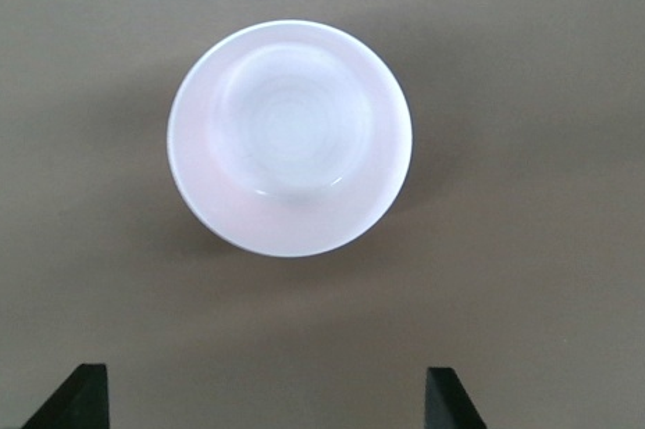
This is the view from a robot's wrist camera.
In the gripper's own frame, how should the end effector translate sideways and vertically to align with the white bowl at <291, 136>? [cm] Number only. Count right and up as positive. 0.3, 7.1
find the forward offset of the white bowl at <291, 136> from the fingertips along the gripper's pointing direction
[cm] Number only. 15.3
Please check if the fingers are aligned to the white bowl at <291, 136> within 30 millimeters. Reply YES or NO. NO
